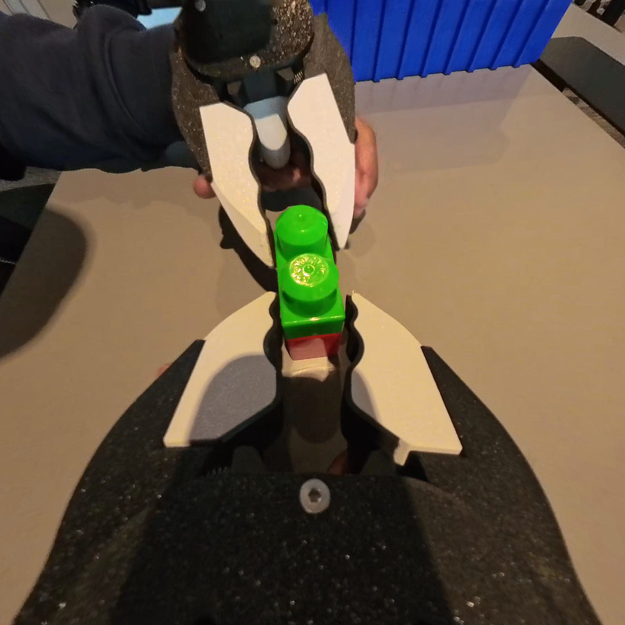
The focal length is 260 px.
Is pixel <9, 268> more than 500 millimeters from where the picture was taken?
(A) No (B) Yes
A
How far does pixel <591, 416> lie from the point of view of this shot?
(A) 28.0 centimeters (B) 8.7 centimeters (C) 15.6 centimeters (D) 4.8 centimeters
C
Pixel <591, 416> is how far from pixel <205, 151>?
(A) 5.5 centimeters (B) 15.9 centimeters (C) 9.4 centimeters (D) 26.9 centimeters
D
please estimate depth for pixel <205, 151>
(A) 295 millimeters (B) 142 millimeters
B
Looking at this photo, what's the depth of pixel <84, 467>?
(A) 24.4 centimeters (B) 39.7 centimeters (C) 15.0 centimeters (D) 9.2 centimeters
C
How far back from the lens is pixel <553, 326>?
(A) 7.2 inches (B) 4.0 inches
A
